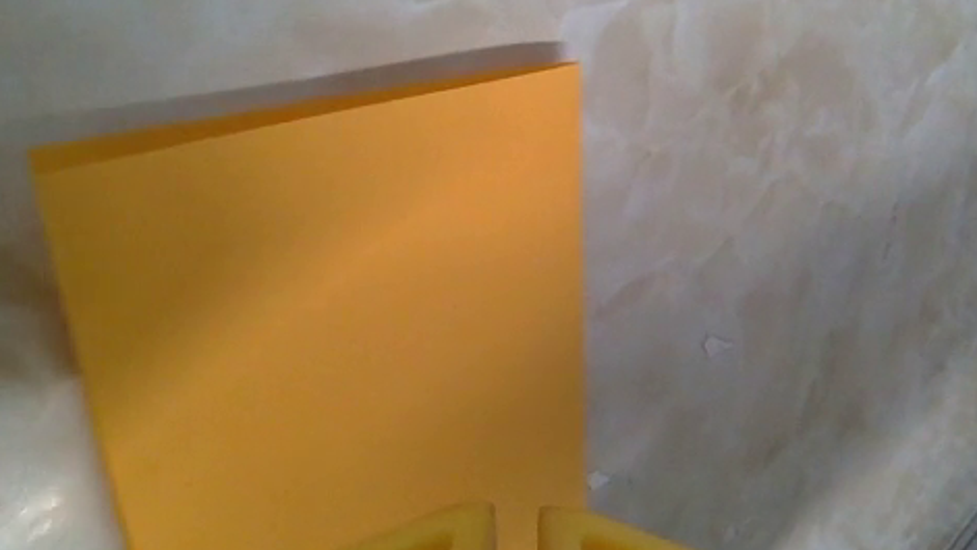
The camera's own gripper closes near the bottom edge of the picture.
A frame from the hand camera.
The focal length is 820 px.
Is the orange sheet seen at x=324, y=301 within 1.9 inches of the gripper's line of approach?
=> Yep.
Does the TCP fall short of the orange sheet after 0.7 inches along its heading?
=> Yep.
